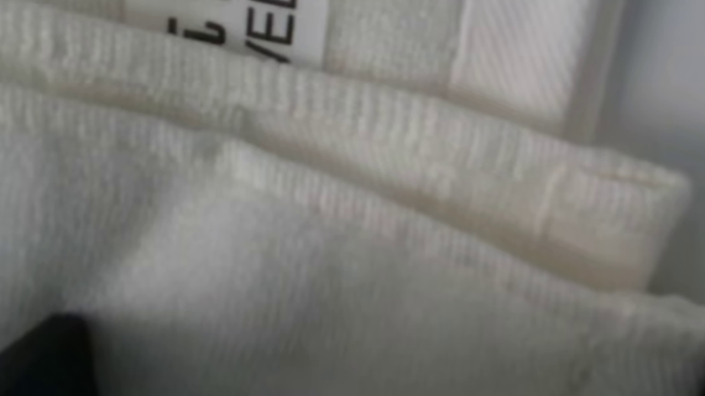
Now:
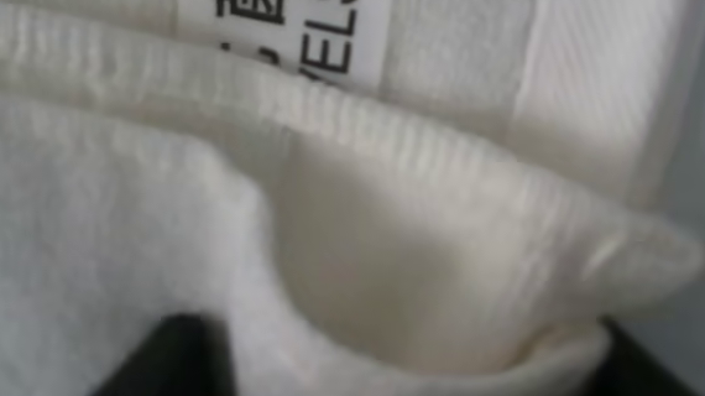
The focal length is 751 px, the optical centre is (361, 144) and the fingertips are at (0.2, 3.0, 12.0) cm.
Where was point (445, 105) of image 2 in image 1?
[388, 72]
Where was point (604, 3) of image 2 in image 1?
out of view
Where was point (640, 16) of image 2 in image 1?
out of view
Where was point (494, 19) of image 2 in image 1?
out of view
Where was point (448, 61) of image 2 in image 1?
[387, 30]
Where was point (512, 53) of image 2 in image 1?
[447, 22]
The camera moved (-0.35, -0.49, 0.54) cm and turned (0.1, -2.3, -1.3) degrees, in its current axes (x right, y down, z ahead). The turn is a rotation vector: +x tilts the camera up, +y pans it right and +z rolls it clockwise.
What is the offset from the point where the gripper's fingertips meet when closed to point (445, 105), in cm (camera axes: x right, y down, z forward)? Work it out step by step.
Same point in image 1: (388, 72)
Lens distortion: small
With the camera's turn undone = (388, 72) rotated by (-0.1, 2.3, 1.3) degrees = (420, 74)
Shift in y = 74 - 105 = -31 px
Pixels from centre = 74 - 144 = -70 px
Depth = (focal length · move down - pixels from centre · move ahead) / shift = (751 · (-0.49) - (-70) · 0.54) / (-31) = (-367.99 - (-37.8)) / (-31) = -330.19 / (-31) = 10.7 cm
Right of the camera = (x - centre x) · depth / focal length = (445 - 361) · 10.7 / 751 = 1.2 cm
Down from the camera = (y - centre y) · depth / focal length = (105 - 144) · 10.7 / 751 = -0.6 cm
From the fingertips = (right, down, depth) - fingertips = (1.2, -0.6, 10.7) - (0.2, 3.0, 12.0) = (1.0, -3.6, -1.3) cm
Between the fingers? no
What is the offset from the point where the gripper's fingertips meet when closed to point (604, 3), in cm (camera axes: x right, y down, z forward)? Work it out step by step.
Same point in image 1: out of view, so can't triangulate
Depth by eye ≈ 10.3 cm
Right of the camera = (x - centre x) · depth / focal length = (604 - 361) · 10.3 / 751 = 3.3 cm
Down from the camera = (y - centre y) · depth / focal length = (3 - 144) · 10.3 / 751 = -1.9 cm
From the fingertips = (right, down, depth) - fingertips = (3.3, -1.9, 10.3) - (0.2, 3.0, 12.0) = (3.1, -4.9, -1.7) cm
Between the fingers? no
